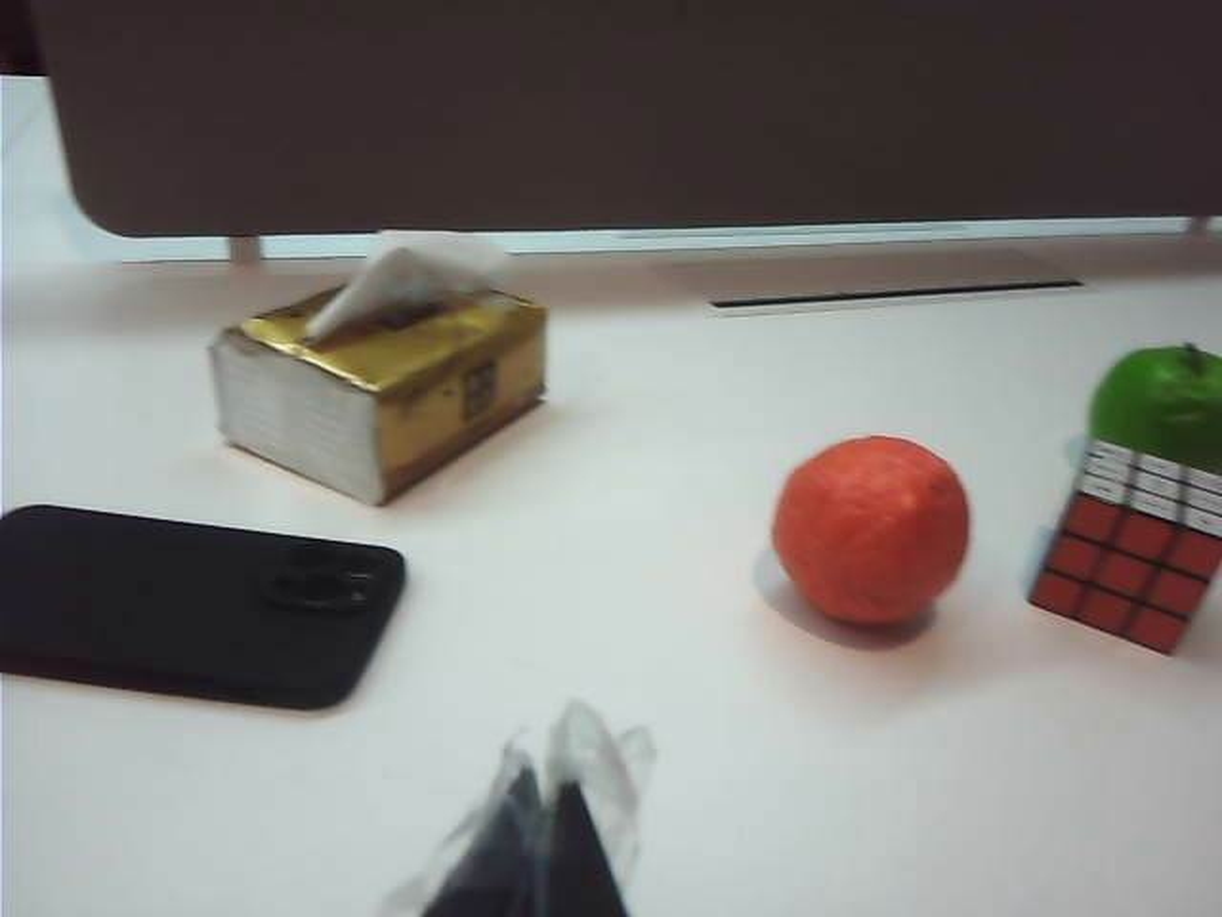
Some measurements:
Q: What's the camera's distance to the red fruit at (871, 530) in centimeters?
A: The camera is 31 cm from the red fruit at (871, 530).
Q: Looking at the picture, what's the actual width of the red fruit at (871, 530) in centimeters?
A: It measures about 7 cm.
